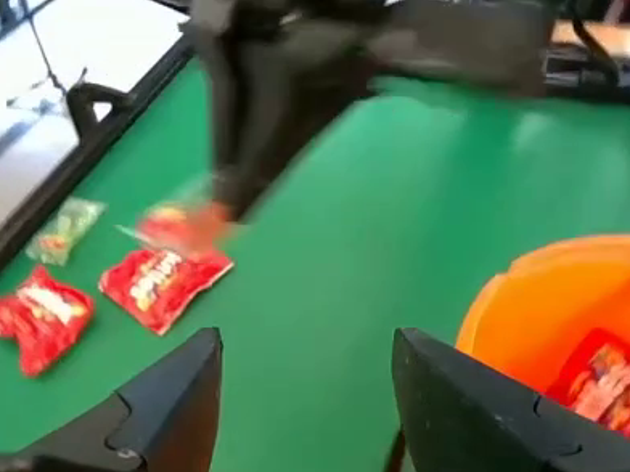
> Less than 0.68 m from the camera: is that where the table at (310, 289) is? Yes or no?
Yes
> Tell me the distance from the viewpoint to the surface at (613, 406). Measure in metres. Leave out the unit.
0.281
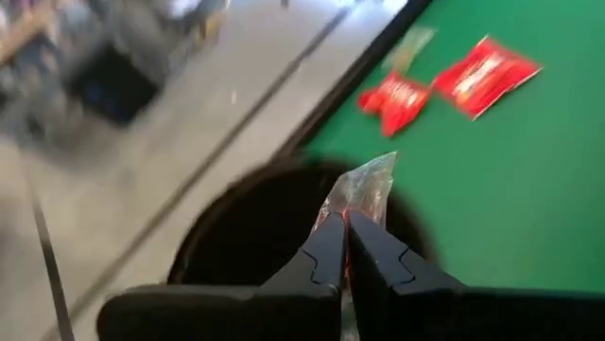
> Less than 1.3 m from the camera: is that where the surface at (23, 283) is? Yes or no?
No
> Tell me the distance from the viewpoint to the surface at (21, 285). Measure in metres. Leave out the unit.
2.082
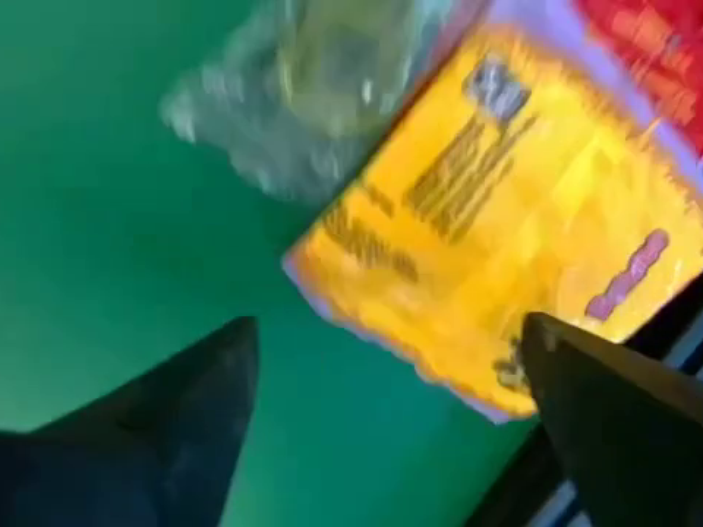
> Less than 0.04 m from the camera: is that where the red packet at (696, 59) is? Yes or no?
No
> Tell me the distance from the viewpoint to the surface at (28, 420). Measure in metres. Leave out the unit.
0.115
